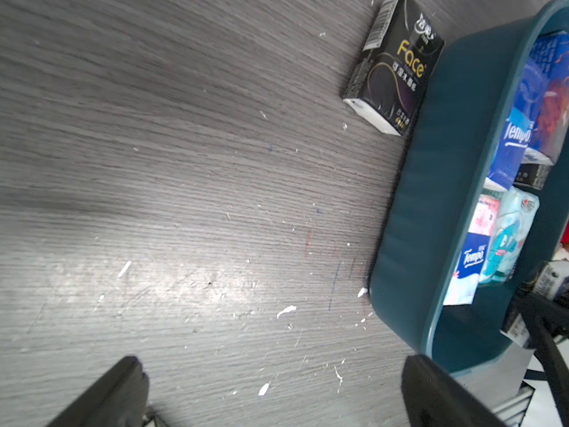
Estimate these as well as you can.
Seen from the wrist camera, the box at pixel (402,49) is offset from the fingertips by 8 cm right.
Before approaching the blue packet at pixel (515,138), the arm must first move 16 cm right and 4 cm up.
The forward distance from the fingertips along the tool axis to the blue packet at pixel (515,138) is 12 cm.
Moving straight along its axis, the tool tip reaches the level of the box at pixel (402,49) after 13 cm.
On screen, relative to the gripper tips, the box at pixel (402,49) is higher.
